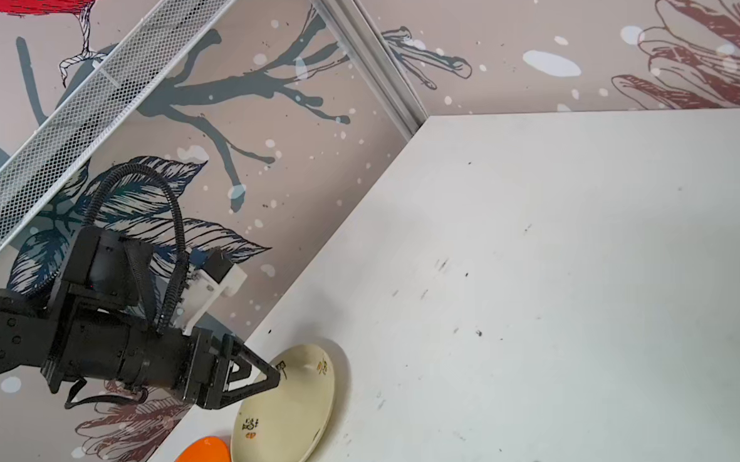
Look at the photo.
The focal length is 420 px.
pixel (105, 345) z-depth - 34.5cm
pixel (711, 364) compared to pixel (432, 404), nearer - pixel (711, 364)
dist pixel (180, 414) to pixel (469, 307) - 51.9cm
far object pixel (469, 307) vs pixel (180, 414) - pixel (180, 414)
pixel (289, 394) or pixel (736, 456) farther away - pixel (289, 394)
